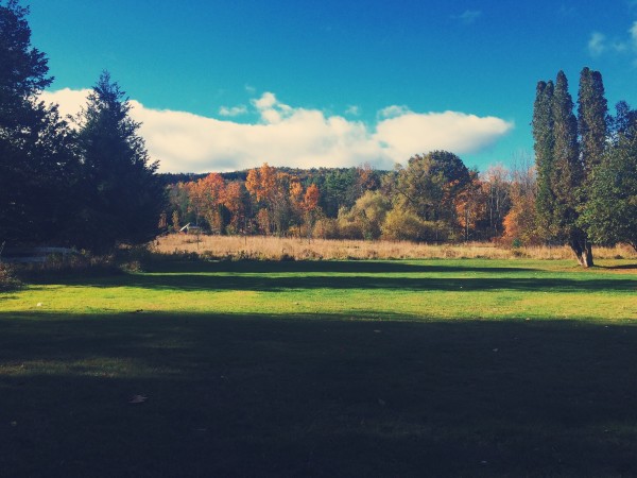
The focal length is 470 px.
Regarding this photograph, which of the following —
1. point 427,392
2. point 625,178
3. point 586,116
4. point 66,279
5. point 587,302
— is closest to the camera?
point 427,392

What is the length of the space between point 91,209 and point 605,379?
31.2m

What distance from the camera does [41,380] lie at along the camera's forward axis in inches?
202

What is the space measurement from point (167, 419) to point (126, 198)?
32.1m

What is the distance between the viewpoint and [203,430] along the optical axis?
12.9ft

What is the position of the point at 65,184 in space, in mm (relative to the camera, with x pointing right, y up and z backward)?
(-14823, 3201, -27266)

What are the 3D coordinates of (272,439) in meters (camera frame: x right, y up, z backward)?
(-0.38, -1.63, -3.80)

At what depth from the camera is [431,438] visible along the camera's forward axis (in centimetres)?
387

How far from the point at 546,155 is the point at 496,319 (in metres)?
31.5

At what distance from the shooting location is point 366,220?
2899 inches

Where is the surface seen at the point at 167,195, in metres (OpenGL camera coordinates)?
(-12.25, 3.48, -37.72)

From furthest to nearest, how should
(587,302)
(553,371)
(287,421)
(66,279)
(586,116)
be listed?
(586,116)
(66,279)
(587,302)
(553,371)
(287,421)

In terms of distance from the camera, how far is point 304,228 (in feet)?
256

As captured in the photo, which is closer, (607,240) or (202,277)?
(202,277)

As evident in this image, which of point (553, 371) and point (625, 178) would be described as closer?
point (553, 371)

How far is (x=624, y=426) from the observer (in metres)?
4.15

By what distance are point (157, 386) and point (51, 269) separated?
2088cm

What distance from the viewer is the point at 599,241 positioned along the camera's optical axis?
31.3 m

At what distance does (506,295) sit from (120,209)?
88.8ft

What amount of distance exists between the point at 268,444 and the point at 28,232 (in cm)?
2625

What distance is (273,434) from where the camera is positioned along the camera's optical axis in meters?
3.89

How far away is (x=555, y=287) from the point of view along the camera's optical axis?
19828 mm

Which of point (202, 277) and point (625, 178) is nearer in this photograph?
point (202, 277)
